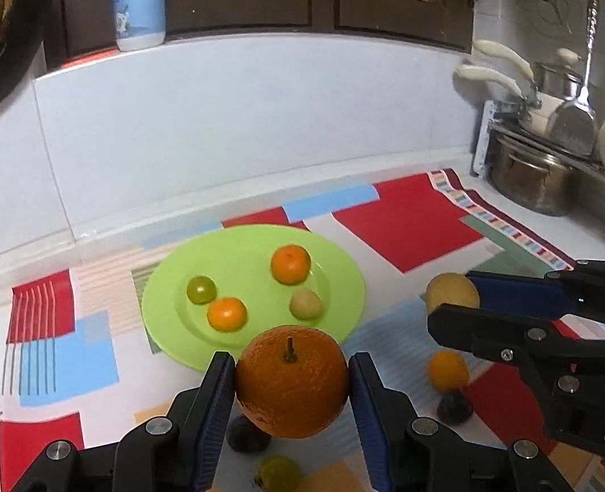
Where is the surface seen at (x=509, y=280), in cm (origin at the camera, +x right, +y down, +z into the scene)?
(9.2, 1.4, 13.4)

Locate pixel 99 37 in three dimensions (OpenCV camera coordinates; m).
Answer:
(-0.238, -0.256, 0.310)

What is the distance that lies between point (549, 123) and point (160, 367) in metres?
0.672

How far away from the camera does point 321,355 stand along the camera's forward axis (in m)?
0.106

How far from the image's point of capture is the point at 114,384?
0.247 meters

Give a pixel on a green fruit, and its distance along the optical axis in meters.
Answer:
[277, 475], 0.177 meters

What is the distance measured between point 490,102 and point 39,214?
0.736 metres

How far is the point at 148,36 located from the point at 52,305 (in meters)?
0.317

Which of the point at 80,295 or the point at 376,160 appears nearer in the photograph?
the point at 80,295

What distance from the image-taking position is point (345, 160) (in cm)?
51.0

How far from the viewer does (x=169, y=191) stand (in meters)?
0.401

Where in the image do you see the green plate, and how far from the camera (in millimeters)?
(164,296), 320 millimeters

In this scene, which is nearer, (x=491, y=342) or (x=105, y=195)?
(x=491, y=342)

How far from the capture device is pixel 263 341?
0.368 ft

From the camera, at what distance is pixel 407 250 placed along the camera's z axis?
1.373 feet

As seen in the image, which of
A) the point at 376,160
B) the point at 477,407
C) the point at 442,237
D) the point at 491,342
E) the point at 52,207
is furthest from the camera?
the point at 376,160

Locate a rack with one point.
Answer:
(589, 165)

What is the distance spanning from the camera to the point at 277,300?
0.335 meters

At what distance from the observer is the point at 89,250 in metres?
0.361

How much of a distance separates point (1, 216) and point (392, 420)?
1.432ft
